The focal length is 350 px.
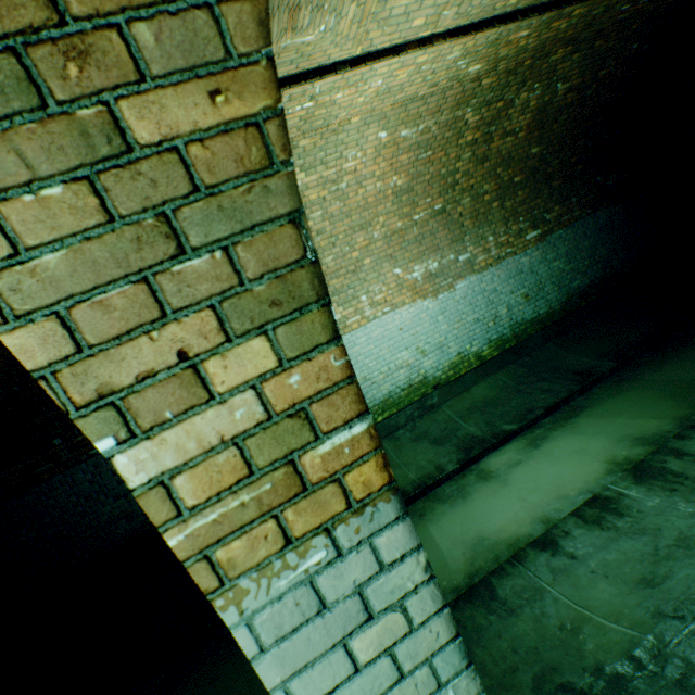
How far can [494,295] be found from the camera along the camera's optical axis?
6.73 metres

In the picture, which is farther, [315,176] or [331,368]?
[315,176]

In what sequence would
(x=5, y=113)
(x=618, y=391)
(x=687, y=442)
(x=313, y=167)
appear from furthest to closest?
(x=618, y=391)
(x=313, y=167)
(x=687, y=442)
(x=5, y=113)

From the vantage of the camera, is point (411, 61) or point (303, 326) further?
point (411, 61)

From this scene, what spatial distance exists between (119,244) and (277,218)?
0.96ft

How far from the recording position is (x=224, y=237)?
0.69 meters

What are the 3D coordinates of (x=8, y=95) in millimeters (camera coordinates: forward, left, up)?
(543, 530, 395)

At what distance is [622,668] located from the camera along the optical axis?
5.98ft

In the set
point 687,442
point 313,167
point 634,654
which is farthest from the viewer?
point 313,167

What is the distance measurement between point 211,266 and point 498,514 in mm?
4241

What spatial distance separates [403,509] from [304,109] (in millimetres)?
3849

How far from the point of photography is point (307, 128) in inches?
151

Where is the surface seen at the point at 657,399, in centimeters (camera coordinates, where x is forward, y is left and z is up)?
(453, -404, -67)

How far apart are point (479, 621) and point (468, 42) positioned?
213 inches

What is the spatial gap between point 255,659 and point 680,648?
7.71 feet

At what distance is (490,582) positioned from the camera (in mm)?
2998

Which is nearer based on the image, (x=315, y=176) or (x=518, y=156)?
(x=315, y=176)

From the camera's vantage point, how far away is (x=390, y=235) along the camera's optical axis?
593 centimetres

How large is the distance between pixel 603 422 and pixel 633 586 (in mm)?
2709

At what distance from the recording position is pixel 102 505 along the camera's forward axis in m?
5.07

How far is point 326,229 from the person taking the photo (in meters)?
5.40

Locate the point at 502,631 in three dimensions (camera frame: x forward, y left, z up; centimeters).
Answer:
(255, -114, -208)

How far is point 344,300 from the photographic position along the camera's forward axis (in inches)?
233
